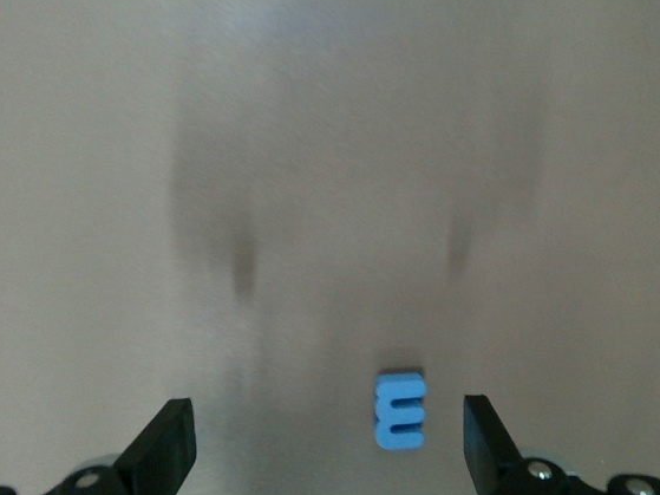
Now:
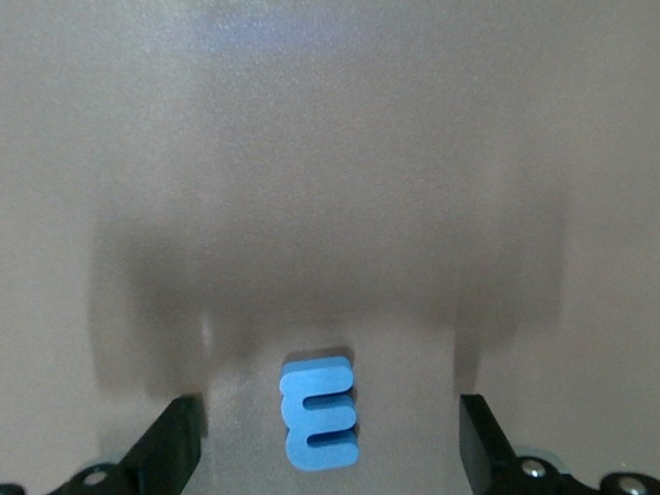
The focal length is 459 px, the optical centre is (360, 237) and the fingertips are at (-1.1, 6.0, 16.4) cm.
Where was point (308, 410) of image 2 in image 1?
[394, 408]
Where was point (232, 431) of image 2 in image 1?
[334, 416]
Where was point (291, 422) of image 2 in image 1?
[380, 415]
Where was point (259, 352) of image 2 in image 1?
[353, 362]
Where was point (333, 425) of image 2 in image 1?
[408, 420]
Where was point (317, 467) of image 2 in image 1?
[394, 447]
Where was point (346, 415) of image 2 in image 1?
[418, 413]
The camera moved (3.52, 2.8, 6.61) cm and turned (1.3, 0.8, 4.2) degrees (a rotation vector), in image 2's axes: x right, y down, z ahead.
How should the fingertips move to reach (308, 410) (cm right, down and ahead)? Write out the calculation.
In image 1: (394, 408)
Lens distortion: small
Corrected for the turn = (394, 408) rotated by (-1.3, -0.8, -4.2) degrees = (401, 417)
Shift in x = 401 − 308 = 93 px
Pixels from centre = 401 − 360 = 41 px
Depth = (focal length × move right − pixels from centre × move ahead) / shift = (459 × 3.52 − 41 × 6.61) / 93 = (1615.68 − 271.01) / 93 = 1344.67 / 93 = 14.5 cm
Right of the camera = (x − centre x) × depth / focal length = (308 − 360) × 14.5 / 459 = -1.6 cm
Down from the camera = (y − centre y) × depth / focal length = (410 − 237) × 14.5 / 459 = 5.5 cm
From the fingertips = (right, down, depth) − fingertips = (-1.6, 5.5, 14.5) − (-1.1, 6.0, 16.4) = (-0.5, -0.5, -1.9) cm
Between the fingers? yes
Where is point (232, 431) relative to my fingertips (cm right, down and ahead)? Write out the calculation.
In image 1: (334, 416)
Lens distortion: small
Corrected for the turn = (334, 416) rotated by (-1.3, -0.8, -4.2) degrees = (341, 430)
Shift in x = 341 − 232 = 109 px
Pixels from centre = 341 − 360 = -19 px
Depth = (focal length × move right − pixels from centre × move ahead) / shift = (459 × 3.52 − (-19) × 6.61) / 109 = (1615.68 − (-125.59)) / 109 = 1741.27 / 109 = 16.0 cm
Right of the camera = (x − centre x) × depth / focal length = (232 − 360) × 16.0 / 459 = -4.5 cm
Down from the camera = (y − centre y) × depth / focal length = (431 − 237) × 16.0 / 459 = 6.8 cm
From the fingertips = (right, down, depth) − fingertips = (-4.5, 6.8, 16.0) − (-1.1, 6.0, 16.4) = (-3.4, 0.8, -0.4) cm
Between the fingers? maybe
